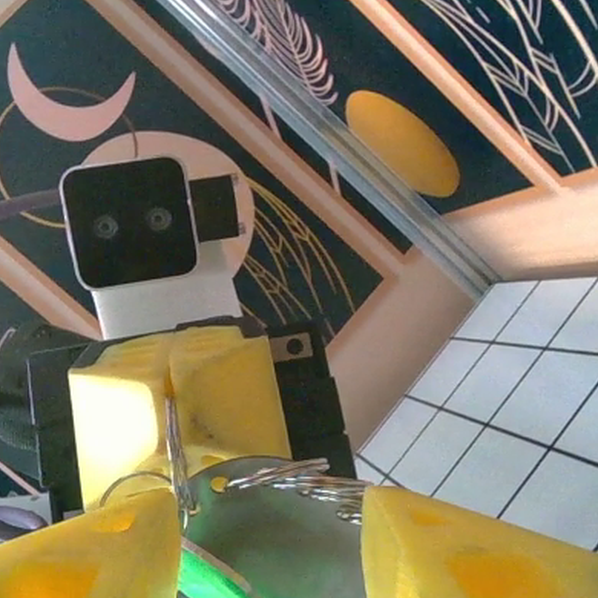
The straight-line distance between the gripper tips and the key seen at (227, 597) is 3 centimetres.
